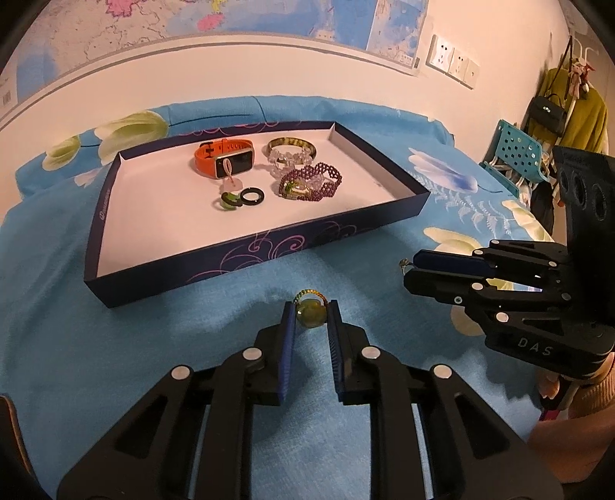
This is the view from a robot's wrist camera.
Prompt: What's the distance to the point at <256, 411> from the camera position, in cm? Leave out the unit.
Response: 9.9

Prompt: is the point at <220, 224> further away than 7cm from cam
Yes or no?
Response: yes

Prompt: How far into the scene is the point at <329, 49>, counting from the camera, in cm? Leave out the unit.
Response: 30.0

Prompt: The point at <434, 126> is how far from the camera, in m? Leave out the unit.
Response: 0.504

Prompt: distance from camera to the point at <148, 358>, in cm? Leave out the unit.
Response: 10.2

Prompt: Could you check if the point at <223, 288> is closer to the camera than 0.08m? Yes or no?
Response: no

